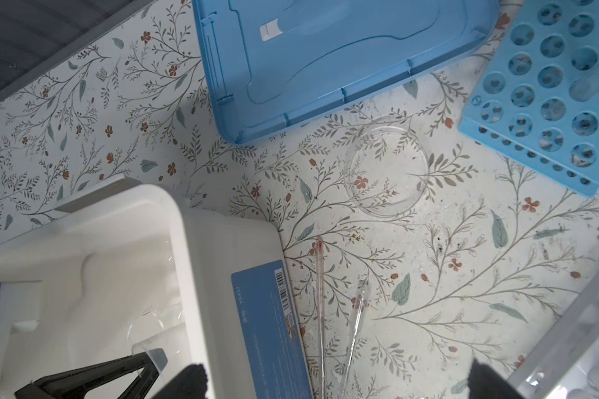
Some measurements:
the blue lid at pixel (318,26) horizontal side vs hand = left
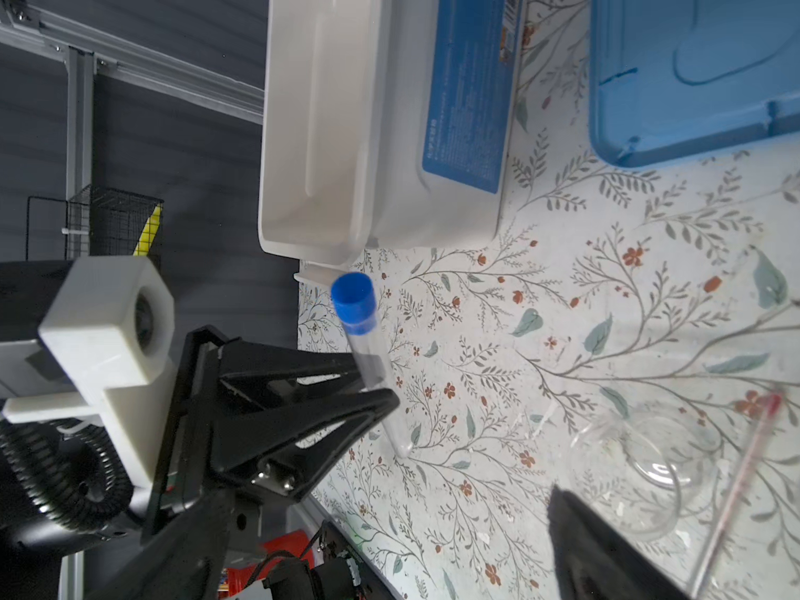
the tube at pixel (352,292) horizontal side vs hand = left
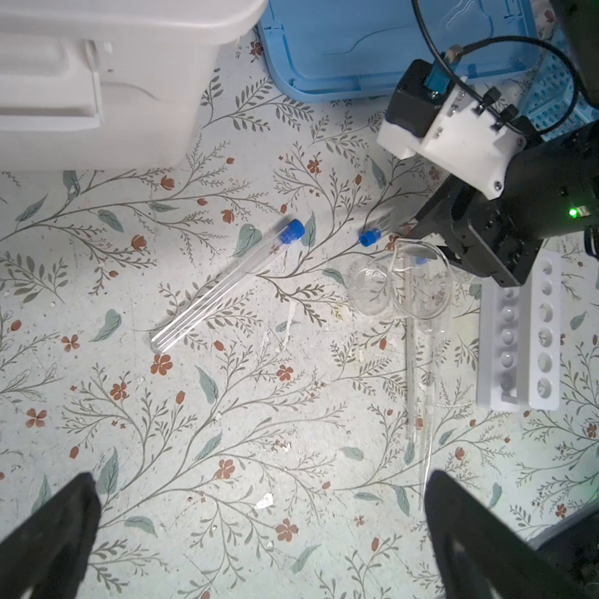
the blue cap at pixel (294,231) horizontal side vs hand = right
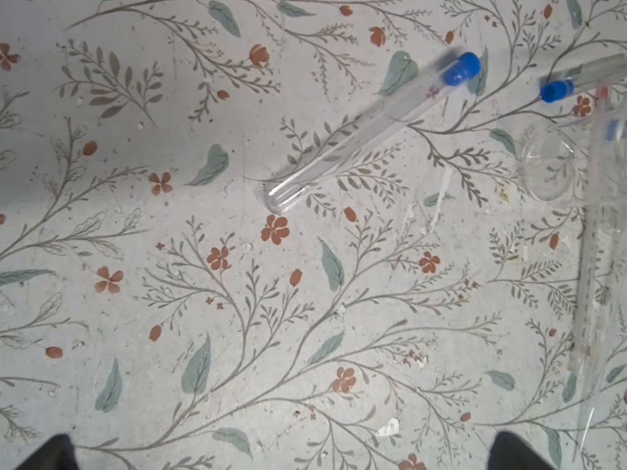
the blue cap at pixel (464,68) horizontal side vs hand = right
